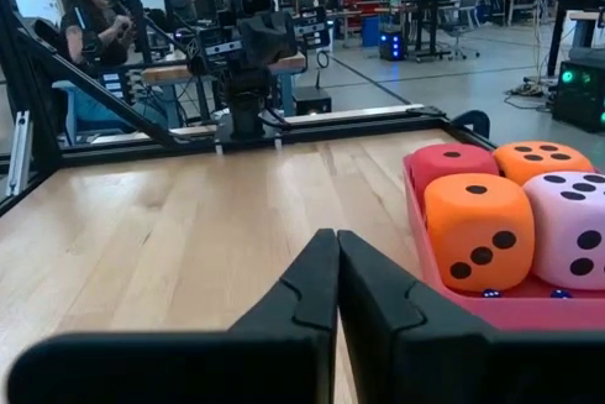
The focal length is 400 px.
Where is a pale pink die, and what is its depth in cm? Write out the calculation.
Pixel: (588, 225)
Opposite edges: (586, 172), (600, 289)
Size in pixels = √((600 - 586)² + (289 - 172)²) = 118 px
Physical size ≈ 9.8 cm
Distance from the camera = focal length · physical size / size in pixels = 400 · 9.8 / 118 = 33.2 cm
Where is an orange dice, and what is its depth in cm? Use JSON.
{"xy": [477, 229], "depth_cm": 31.3}
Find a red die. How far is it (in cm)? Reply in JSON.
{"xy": [452, 159], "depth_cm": 40.4}
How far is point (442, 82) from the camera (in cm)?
454.6
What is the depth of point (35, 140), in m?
0.672
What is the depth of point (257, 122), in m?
0.738
